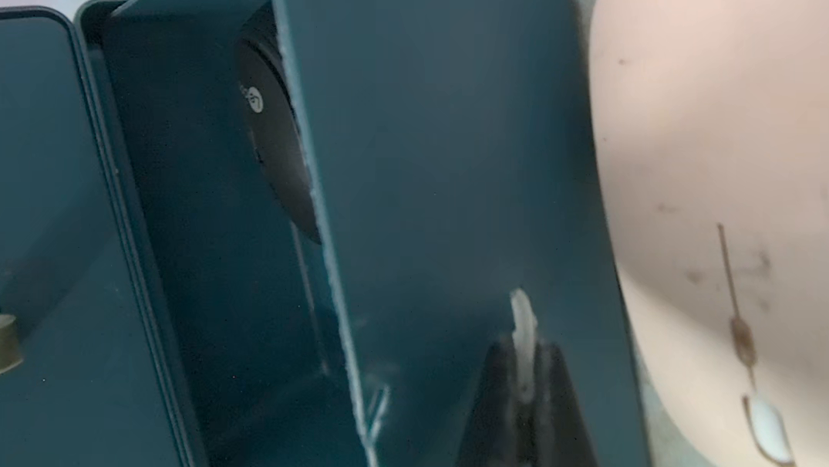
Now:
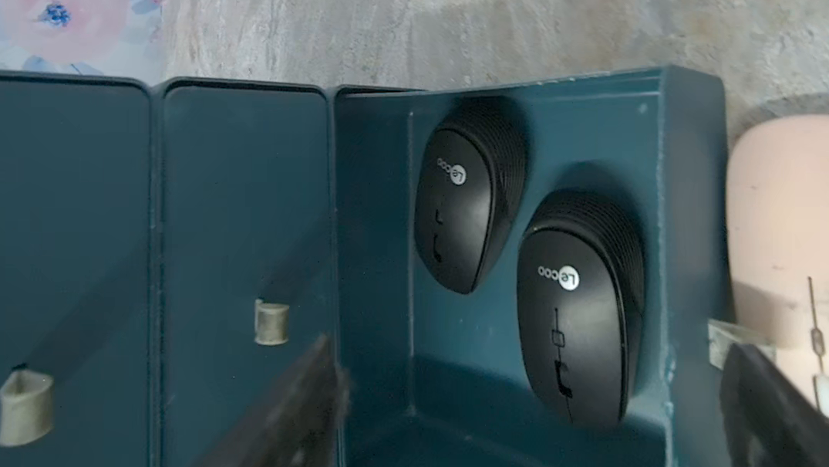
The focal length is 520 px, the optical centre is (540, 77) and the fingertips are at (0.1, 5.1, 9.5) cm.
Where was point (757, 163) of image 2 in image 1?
[629, 15]
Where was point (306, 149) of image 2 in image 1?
[40, 97]
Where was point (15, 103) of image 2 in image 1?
out of view
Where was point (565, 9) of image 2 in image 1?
out of view
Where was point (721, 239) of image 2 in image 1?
[571, 168]
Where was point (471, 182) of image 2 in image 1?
[273, 109]
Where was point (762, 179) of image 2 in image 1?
[635, 45]
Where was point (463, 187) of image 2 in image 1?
[270, 116]
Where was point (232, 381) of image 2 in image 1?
out of view
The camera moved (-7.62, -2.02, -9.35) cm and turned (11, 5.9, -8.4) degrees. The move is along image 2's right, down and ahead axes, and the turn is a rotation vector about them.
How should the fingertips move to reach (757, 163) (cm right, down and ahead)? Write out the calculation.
In image 1: (629, 15)
Lens distortion: small
Corrected for the turn = (629, 15) rotated by (-11, -5.9, 8.4) degrees = (575, 125)
Disparity in x = 575 - 757 = -182 px
Pixels from centre = 575 - 540 = 35 px
Depth = (focal length * move right - pixels from centre * move ahead) / disparity = (520 * (-7.62) - 35 * (-9.35)) / (-182) = (-3962.4 - (-327.25)) / (-182) = -3635.15 / (-182) = 20.0 cm
Right of the camera ≈ 8.4 cm
Down from the camera ≈ 3.1 cm
From the fingertips = (right, down, depth) - fingertips = (8.4, 3.1, 20.0) - (0.1, 5.1, 9.5) = (8.3, -2.0, 10.5) cm
Between the fingers? no
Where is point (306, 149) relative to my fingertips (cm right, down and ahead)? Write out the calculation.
In image 1: (40, 97)
Lens distortion: small
Corrected for the turn = (40, 97) rotated by (-11, -5.9, 8.4) degrees = (-87, 119)
Disparity in x = -87 - 306 = -393 px
Pixels from centre = -87 - 540 = -627 px
Depth = (focal length * move right - pixels from centre * move ahead) / disparity = (520 * (-7.62) - (-627) * (-9.35)) / (-393) = (-3962.4 - 5862.45) / (-393) = -9824.85 / (-393) = 25.0 cm
Right of the camera ≈ -11.2 cm
Down from the camera ≈ 3.2 cm
From the fingertips = (right, down, depth) - fingertips = (-11.2, 3.2, 25.0) - (0.1, 5.1, 9.5) = (-11.3, -1.9, 15.5) cm
Between the fingers? no
